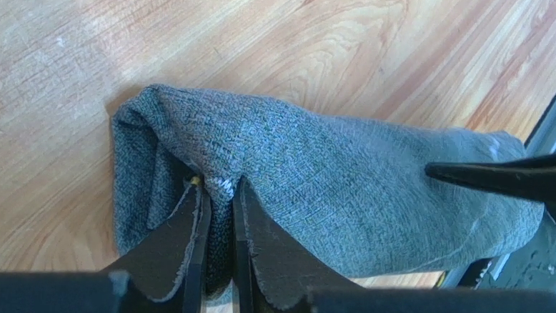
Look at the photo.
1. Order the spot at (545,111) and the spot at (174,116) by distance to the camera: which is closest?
the spot at (174,116)
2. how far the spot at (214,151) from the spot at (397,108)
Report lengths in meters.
0.148 m
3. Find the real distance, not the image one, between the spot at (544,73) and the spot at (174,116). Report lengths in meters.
0.359 m
